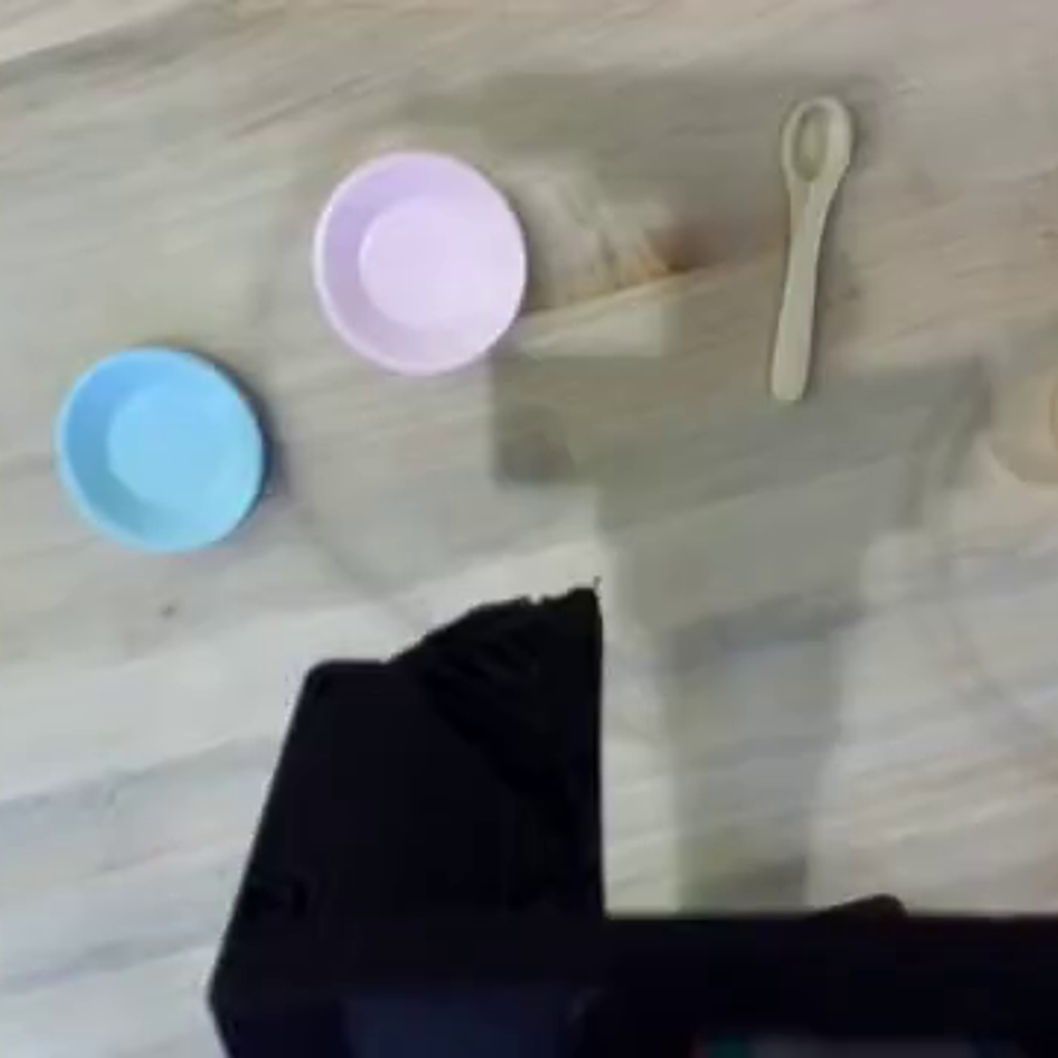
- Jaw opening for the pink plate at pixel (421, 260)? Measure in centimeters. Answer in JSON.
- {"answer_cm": 7.7}
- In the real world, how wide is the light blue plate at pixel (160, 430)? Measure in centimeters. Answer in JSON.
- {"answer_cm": 7.9}
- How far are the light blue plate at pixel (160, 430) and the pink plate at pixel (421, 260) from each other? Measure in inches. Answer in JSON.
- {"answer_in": 4.8}
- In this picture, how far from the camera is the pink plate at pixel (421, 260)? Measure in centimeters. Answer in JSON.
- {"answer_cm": 40.3}
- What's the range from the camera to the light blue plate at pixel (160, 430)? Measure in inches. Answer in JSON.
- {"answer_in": 16.5}
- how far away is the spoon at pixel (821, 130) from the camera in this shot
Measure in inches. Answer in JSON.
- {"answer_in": 15.6}
